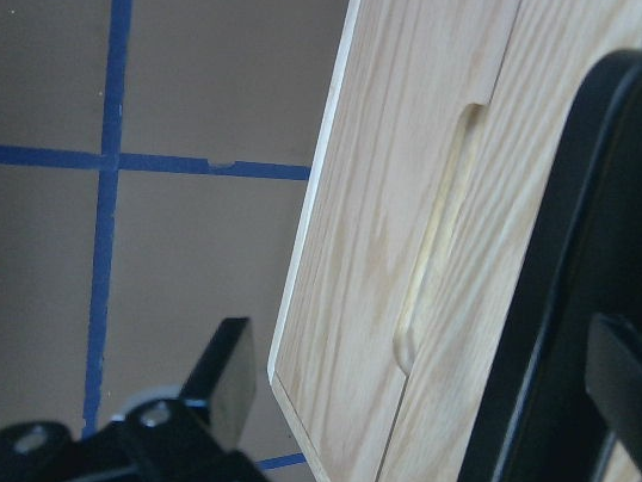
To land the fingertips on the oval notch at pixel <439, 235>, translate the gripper 1 centimeter right, 1 centimeter up and 8 centimeters forward.
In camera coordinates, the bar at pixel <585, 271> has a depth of 14 centimeters.
